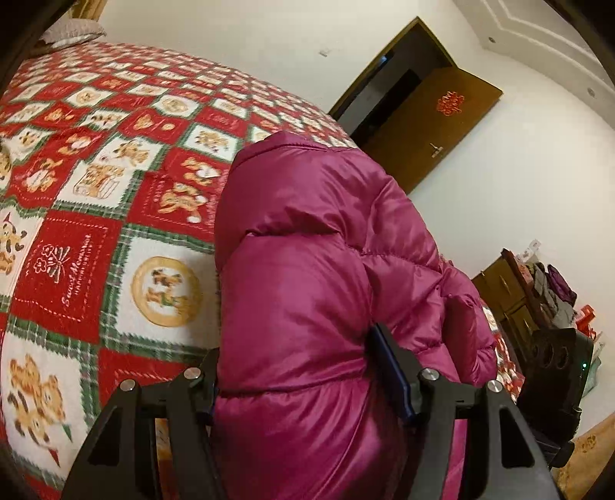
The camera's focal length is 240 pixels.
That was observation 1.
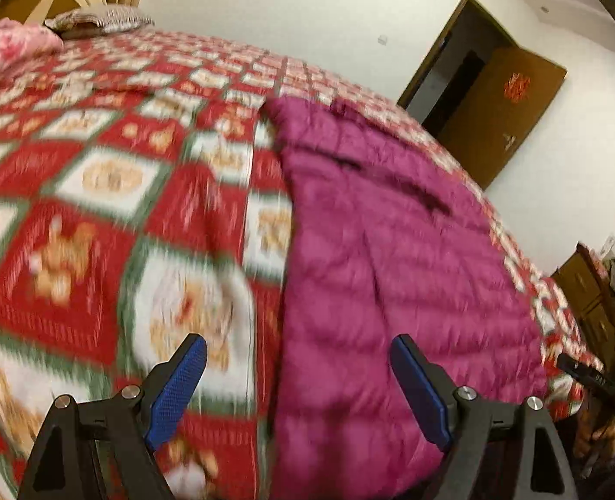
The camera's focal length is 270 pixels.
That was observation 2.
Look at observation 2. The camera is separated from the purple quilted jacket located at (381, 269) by 22 cm.
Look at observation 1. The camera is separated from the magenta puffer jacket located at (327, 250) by 11 cm.
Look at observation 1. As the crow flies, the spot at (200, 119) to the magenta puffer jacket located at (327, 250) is 36 cm.
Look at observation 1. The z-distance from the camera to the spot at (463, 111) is 163 cm.
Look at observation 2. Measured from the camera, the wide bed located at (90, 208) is 14 cm away.
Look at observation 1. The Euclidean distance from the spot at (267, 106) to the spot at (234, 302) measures 70 cm.
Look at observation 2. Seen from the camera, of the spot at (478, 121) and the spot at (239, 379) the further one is the spot at (478, 121).
